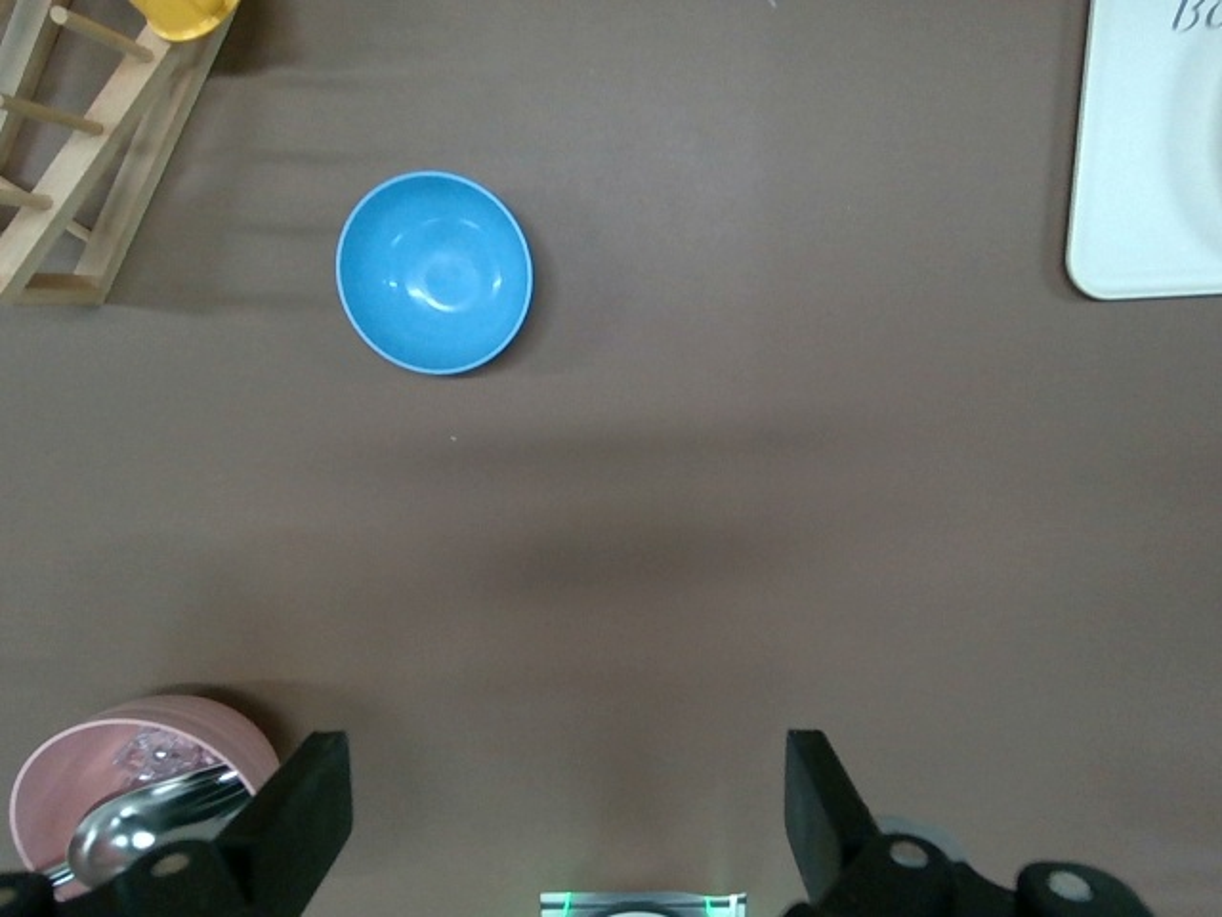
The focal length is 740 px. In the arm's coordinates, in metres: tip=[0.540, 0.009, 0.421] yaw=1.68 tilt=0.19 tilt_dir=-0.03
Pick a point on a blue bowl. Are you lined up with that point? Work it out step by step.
Blue bowl: pixel (434, 277)
Where the gripper would land: (617, 397)
Gap right in the picture: about -0.132 m
Gap up in the picture: about 0.093 m
Picture right, in the arm's axes = (cos(yaw), sin(yaw)) = (cos(1.68), sin(1.68)) = (-0.109, 0.994)
Picture up, in the arm's axes = (-sin(yaw), cos(yaw)) = (-0.994, -0.109)
Move = gap right * picture right + gap up * picture up = -0.132 * (-0.109, 0.994) + 0.093 * (-0.994, -0.109) = (-0.078, -0.141) m
Goal = tip + move = (0.540, 0.009) + (-0.078, -0.141) = (0.462, -0.132) m
Length of the move = sqrt((-0.078)^2 + (-0.141)^2) = 0.161 m
Lined up (within 0.02 m)? 0.161 >= 0.02, so no
